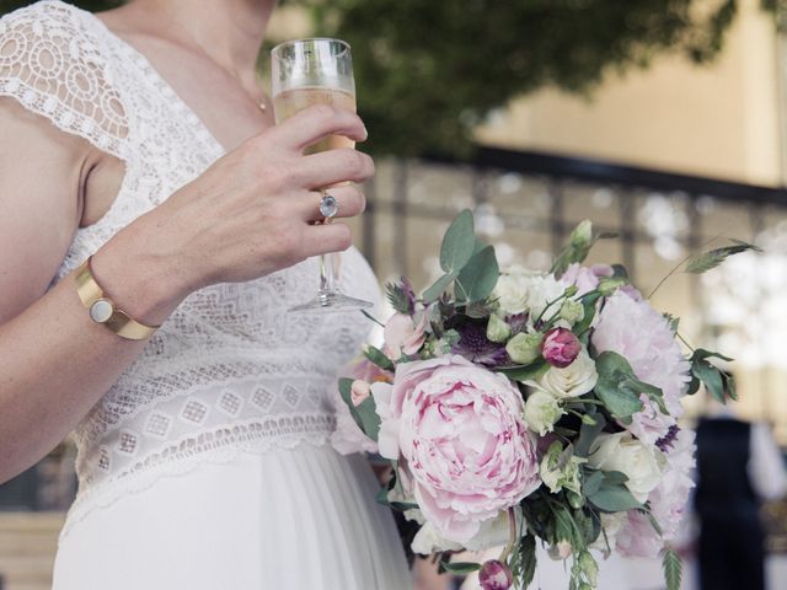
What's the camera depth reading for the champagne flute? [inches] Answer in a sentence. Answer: I'd say 41.1 inches.
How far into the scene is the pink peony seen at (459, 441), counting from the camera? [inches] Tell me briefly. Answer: Close to 39.0 inches.
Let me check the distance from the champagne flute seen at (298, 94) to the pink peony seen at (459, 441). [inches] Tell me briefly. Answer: approx 9.6 inches
